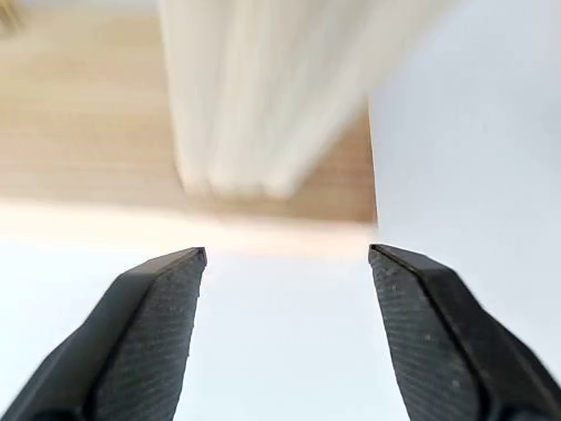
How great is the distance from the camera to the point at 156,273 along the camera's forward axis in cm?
7.1

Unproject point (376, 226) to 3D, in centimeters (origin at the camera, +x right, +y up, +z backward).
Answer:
(3.7, -0.6, -13.0)

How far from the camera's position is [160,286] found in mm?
70

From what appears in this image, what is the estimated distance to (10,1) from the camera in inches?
7.11

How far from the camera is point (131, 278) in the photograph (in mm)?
70

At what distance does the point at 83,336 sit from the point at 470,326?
0.226 ft

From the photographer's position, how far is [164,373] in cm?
7.0

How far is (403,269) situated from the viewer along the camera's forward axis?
7.6cm

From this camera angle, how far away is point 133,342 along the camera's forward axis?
0.06 m

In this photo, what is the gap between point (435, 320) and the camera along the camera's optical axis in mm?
62

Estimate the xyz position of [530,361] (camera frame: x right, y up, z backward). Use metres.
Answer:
(0.043, -0.026, -0.057)

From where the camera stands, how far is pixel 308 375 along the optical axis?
117 millimetres

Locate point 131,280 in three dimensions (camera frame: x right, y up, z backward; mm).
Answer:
(-31, -15, -69)
